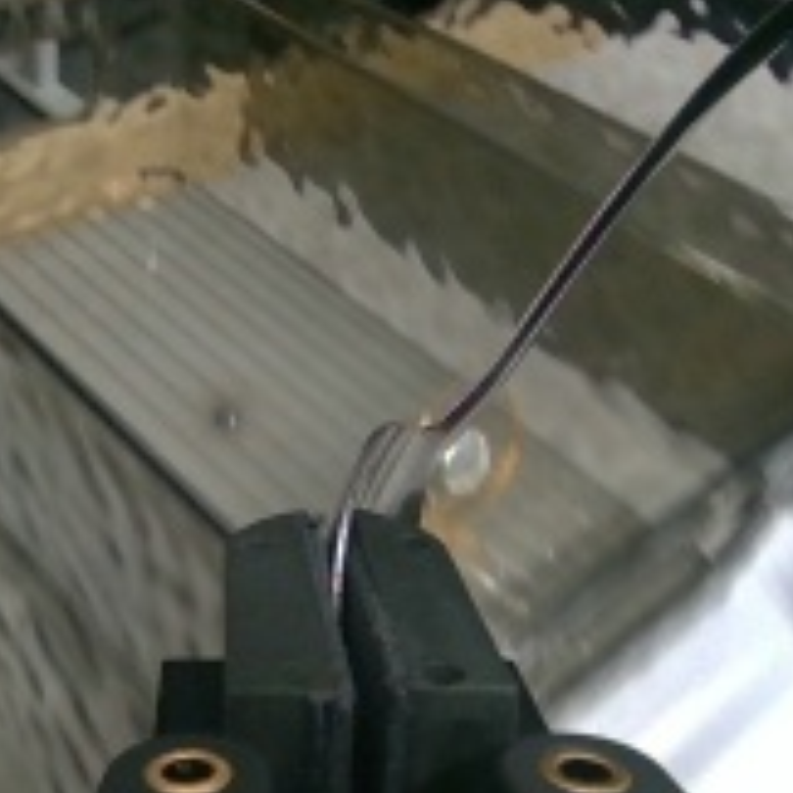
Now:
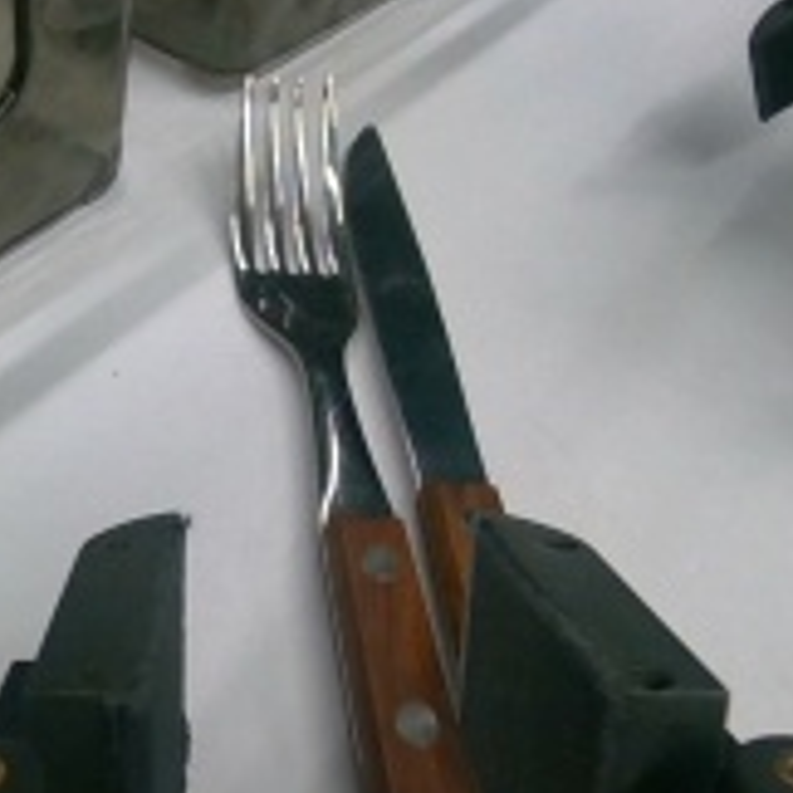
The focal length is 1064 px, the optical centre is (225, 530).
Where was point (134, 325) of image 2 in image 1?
[756, 721]
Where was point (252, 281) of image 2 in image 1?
out of view
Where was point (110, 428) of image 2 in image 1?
out of view
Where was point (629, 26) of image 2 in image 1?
out of view
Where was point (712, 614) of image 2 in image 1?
out of view
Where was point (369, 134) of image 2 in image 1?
out of view
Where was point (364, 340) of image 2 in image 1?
out of view
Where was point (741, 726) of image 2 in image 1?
out of view
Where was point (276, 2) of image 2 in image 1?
out of view
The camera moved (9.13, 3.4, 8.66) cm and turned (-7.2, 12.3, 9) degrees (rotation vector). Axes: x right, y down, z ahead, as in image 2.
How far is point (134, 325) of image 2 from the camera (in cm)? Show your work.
In image 1: (756, 721)
Lens distortion: small
With the camera's turn undone = (756, 721) rotated by (7.2, -12.3, -9) degrees = (502, 515)
Shift in x = 502 − 134 = 368 px
Pixels from centre = 502 − 225 = 277 px
Depth = (focal length × move right − pixels from centre × move ahead) / shift = (1064 × 9.13 − 277 × 8.66) / 368 = (9714.32 − 2398.82) / 368 = 7315.5 / 368 = 19.9 cm
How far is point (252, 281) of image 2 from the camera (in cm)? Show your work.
In image 1: out of view, so can't triangulate
Depth by eye ≈ 20.4 cm
